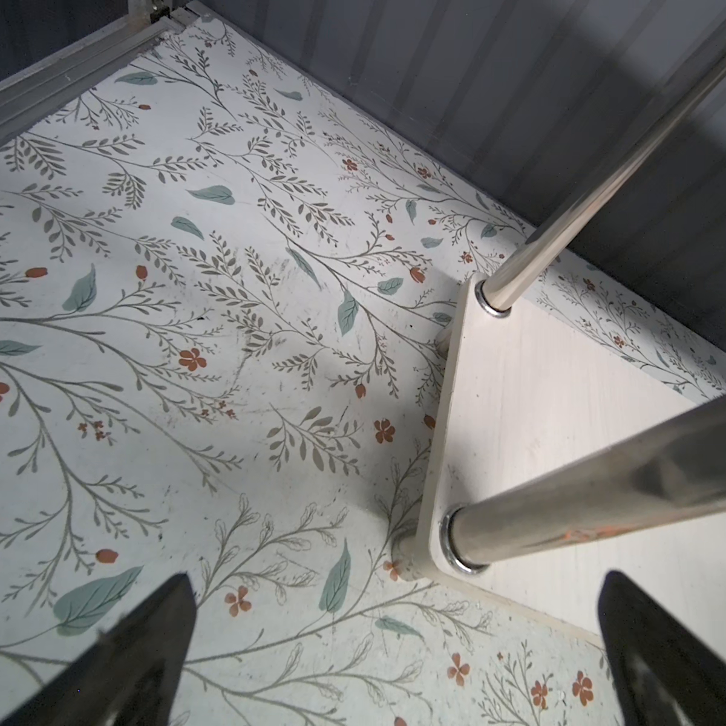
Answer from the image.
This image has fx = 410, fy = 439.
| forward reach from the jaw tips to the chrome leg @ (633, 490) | 2.7 centimetres. |
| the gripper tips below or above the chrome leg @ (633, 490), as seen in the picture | Below. |
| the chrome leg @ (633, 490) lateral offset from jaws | 6.9 centimetres right. |
